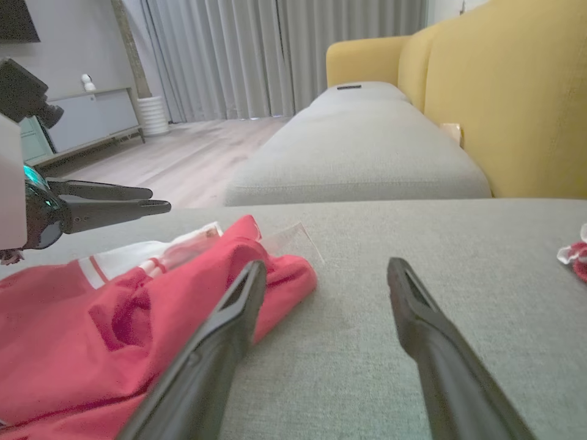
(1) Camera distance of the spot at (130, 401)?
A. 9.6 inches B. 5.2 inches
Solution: B
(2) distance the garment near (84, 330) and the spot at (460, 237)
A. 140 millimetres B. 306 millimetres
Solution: B
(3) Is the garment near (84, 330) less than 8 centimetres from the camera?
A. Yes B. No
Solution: B
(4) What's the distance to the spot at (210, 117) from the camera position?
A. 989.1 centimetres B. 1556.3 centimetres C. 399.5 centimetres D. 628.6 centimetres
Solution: C
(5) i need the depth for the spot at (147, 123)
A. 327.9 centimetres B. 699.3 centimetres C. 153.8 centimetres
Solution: A
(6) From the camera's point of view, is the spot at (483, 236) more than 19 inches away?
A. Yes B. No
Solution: B
